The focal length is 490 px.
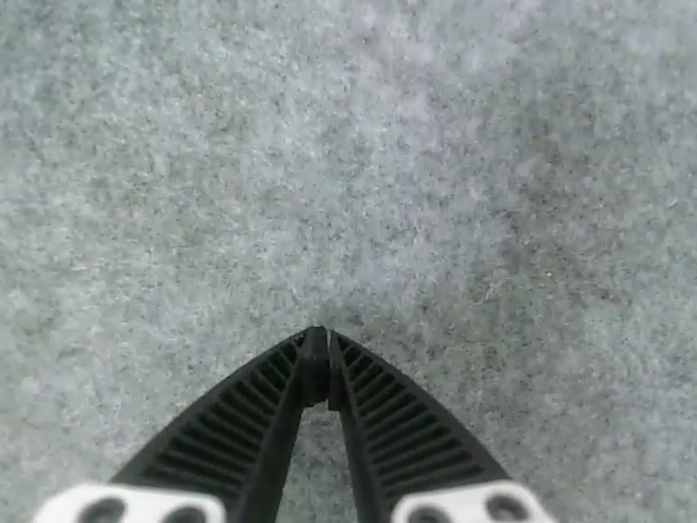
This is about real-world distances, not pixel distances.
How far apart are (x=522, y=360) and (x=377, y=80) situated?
0.093 metres

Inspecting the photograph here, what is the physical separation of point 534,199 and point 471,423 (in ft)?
0.224

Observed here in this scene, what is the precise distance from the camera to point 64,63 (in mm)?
137

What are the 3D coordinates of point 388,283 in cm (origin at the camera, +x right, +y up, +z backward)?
(0.9, -0.6, -14.0)

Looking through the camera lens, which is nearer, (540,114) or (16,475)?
(16,475)

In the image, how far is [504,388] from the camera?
141 mm

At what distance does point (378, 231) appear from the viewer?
0.465 ft

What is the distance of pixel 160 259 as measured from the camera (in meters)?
0.134

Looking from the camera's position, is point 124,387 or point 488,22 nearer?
point 124,387

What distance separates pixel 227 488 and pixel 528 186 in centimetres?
11.7

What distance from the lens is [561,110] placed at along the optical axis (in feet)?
0.500

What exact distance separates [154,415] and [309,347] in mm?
47

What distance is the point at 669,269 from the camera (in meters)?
0.151

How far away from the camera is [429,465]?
0.085 meters

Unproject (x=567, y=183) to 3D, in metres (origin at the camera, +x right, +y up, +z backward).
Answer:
(0.064, 0.024, -0.150)

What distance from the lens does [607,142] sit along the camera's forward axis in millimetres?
153

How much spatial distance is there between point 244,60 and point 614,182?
0.117 metres

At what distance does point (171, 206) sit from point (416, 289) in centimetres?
7.2

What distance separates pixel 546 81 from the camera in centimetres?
15.3

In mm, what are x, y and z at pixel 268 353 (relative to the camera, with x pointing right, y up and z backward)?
(-21, -21, -115)
